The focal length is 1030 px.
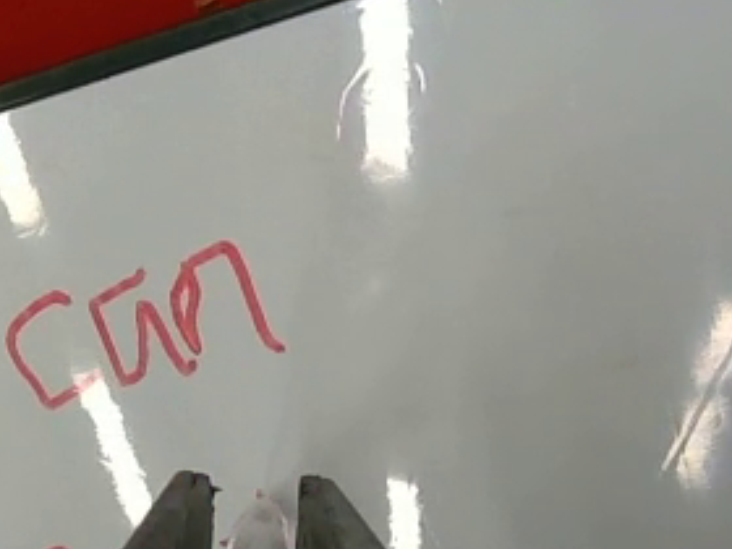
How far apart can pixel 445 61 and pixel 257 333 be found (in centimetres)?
6.6

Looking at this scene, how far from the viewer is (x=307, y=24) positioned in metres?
0.206

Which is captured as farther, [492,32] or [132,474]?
[132,474]

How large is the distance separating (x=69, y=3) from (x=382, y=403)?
0.142 meters

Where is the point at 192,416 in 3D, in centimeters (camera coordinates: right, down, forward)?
(-3.8, 3.1, 21.8)

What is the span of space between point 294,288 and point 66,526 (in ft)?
0.254

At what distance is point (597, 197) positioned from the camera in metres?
0.201

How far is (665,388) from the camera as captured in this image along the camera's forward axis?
20.3cm

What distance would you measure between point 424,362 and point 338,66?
0.200 feet

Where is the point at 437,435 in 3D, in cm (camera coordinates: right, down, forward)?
(1.4, 3.3, 21.0)

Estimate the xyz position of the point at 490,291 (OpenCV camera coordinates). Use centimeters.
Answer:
(2.4, 0.4, 20.6)

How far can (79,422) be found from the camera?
0.729 feet

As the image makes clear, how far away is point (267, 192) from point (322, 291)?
0.076 feet

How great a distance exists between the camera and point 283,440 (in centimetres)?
21.6

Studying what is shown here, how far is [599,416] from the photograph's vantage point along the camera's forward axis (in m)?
0.205

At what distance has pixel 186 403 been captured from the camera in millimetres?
218

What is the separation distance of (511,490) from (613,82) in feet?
0.267

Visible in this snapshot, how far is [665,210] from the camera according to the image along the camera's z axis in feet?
0.655

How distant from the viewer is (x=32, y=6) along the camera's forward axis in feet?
0.903

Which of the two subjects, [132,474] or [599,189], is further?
[132,474]
